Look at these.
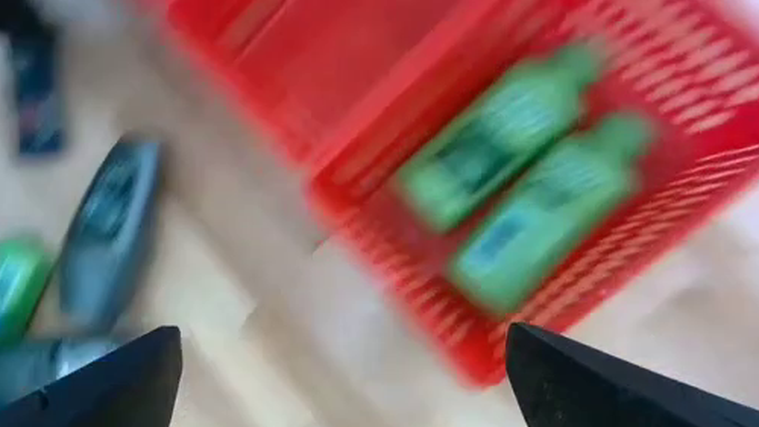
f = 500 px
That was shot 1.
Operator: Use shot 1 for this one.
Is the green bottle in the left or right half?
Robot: right
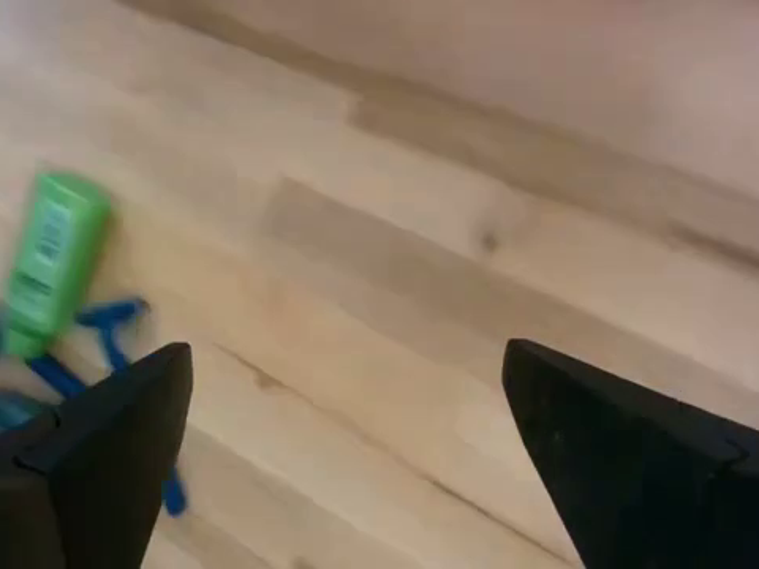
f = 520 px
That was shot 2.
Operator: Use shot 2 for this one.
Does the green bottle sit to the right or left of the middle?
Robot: left
